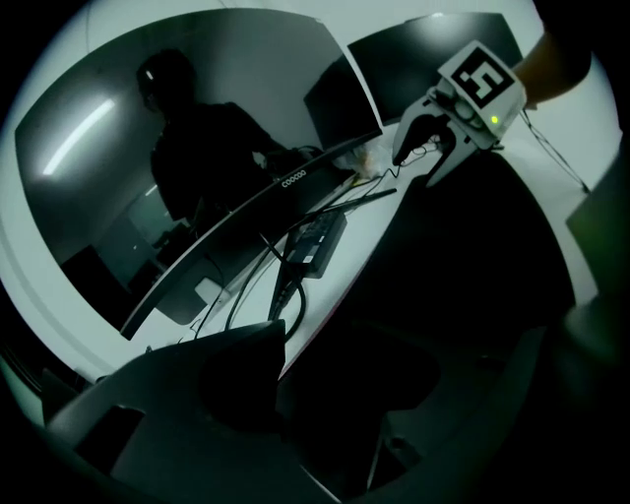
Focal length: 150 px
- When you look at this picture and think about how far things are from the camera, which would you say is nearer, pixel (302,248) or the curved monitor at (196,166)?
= curved monitor at (196,166)
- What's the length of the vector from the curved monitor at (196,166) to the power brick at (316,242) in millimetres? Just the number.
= 171
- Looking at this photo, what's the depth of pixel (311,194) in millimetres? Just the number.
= 340
